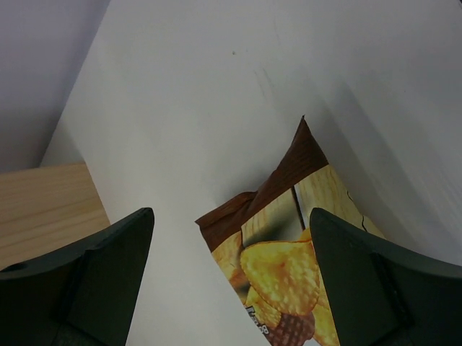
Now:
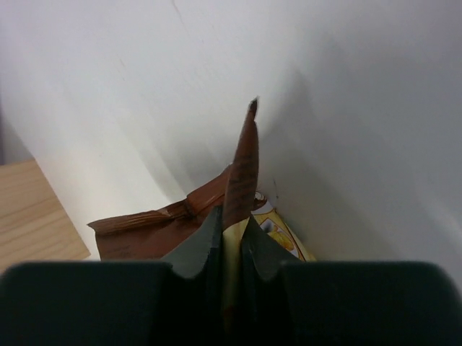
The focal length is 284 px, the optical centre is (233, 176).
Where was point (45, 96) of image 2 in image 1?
[119, 117]
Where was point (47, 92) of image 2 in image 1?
[122, 115]
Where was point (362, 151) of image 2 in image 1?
[368, 203]
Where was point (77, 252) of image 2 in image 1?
hidden
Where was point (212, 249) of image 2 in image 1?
on the gripper
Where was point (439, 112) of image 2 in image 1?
[412, 191]
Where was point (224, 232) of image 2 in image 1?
on the gripper
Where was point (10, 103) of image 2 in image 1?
[75, 113]
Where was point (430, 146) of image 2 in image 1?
[405, 207]
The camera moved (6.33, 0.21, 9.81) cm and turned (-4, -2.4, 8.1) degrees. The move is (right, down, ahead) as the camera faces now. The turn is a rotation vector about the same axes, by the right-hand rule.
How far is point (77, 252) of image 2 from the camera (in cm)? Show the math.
In image 1: hidden, so can't triangulate
Estimated depth ~ 46.4 cm
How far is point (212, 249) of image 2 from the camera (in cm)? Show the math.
In image 1: it moves with the camera, so can't triangulate
Estimated depth ~ 8.9 cm
